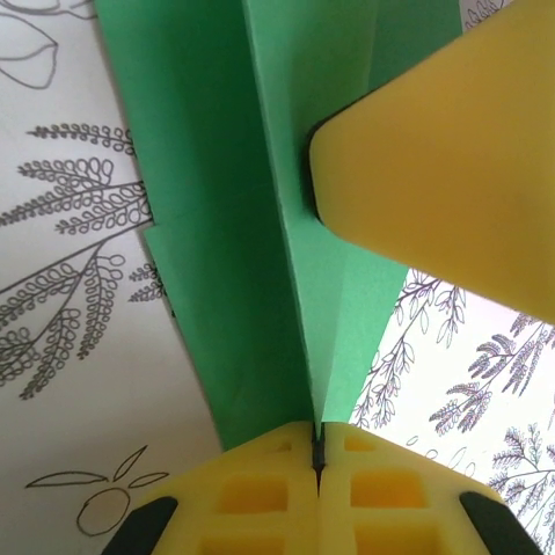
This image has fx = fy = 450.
Question: Estimate the gripper-frame move that brings the fingertips to the paper at column 226, row 232. [millimeters] Count right and up and forward as positive.
Answer: [-17, 43, 9]

